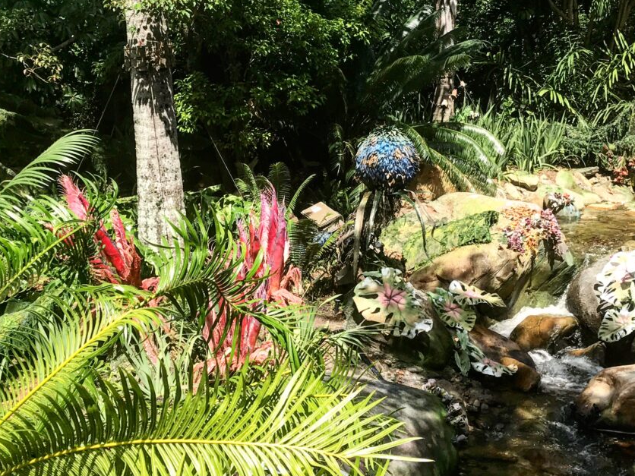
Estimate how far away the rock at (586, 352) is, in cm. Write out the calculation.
Edge pixels: (566, 349), (605, 360)
Actual size ≈ 35.3 cm
Size in pixels = sqrt((605 - 566)^2 + (360 - 349)^2) = 41 px
Focal length ≈ 650 px
Depth = focal length * actual size / size in pixels = 650 * 35.3 / 41 = 559.6 cm
